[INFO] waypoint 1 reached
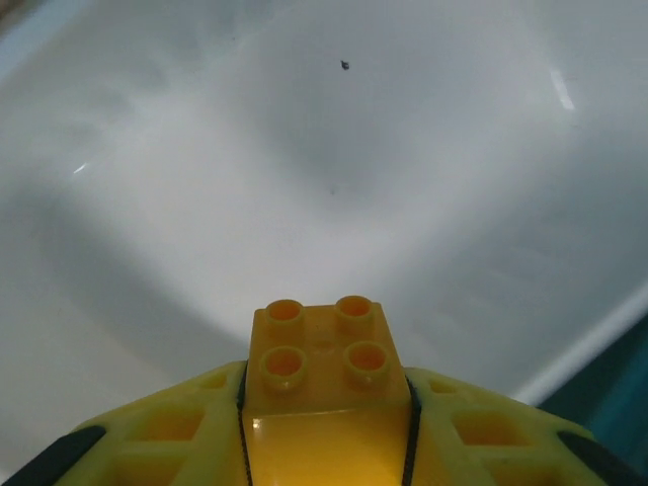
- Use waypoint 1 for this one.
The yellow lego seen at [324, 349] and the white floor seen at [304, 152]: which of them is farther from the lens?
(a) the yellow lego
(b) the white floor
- b
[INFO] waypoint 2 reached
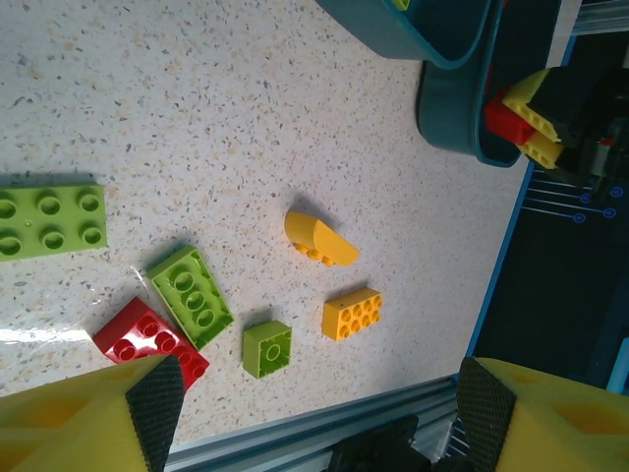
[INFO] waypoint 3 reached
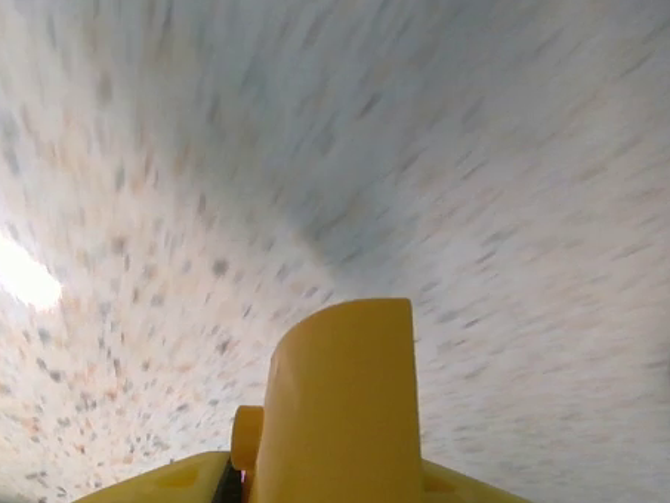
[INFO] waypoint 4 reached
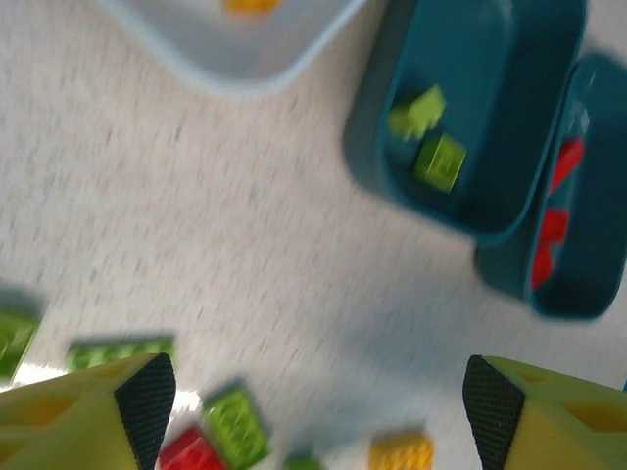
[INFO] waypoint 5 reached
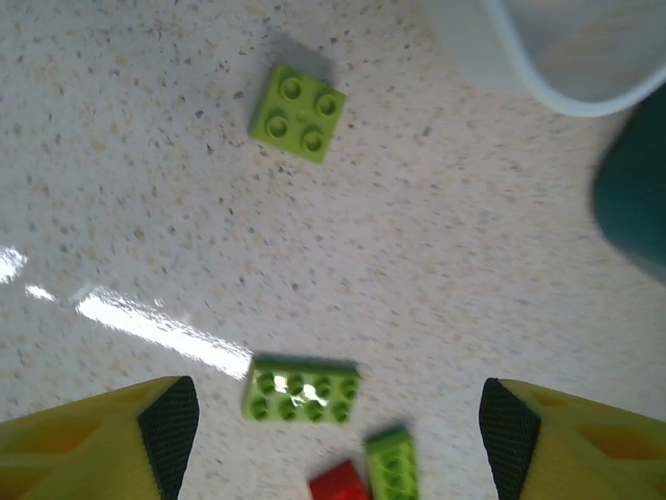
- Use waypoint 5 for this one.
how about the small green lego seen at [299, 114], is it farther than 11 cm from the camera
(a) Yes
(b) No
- a
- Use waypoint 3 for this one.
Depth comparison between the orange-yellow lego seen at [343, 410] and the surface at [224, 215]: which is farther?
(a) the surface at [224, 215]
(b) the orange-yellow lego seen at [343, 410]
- a
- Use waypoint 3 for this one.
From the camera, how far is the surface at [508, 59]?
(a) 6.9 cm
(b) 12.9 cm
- b
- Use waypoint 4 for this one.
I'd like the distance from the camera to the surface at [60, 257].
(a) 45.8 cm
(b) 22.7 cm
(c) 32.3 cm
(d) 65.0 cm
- b
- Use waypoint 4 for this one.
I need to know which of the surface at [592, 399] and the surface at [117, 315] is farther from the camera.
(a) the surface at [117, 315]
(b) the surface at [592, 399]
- a
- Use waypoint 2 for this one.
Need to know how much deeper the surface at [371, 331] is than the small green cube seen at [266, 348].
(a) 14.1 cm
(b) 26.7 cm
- a
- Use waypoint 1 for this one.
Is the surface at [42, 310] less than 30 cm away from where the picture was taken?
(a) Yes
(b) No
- a
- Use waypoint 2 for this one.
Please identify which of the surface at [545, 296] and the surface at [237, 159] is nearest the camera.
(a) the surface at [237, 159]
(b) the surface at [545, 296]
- a
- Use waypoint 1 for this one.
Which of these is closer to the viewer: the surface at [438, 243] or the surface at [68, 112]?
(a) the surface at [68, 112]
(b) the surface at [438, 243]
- a
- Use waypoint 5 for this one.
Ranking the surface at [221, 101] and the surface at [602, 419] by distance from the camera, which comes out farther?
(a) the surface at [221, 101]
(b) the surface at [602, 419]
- a
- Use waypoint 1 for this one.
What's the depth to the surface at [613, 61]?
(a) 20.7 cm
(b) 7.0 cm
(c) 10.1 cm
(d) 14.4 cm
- d
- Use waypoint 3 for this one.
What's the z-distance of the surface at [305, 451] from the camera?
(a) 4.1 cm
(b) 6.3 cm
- b
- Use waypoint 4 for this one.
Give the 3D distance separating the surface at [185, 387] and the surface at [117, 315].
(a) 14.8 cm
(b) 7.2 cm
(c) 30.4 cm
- b
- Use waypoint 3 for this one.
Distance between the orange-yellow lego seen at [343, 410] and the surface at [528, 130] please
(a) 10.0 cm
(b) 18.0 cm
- a
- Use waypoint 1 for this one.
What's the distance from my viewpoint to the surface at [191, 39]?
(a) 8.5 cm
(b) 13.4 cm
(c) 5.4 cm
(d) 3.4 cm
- b
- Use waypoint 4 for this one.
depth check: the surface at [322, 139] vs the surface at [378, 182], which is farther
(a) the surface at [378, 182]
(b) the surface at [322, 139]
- b
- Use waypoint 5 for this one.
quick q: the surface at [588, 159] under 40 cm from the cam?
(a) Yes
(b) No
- a
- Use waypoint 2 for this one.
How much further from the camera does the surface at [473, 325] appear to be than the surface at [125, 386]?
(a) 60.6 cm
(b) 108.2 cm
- a
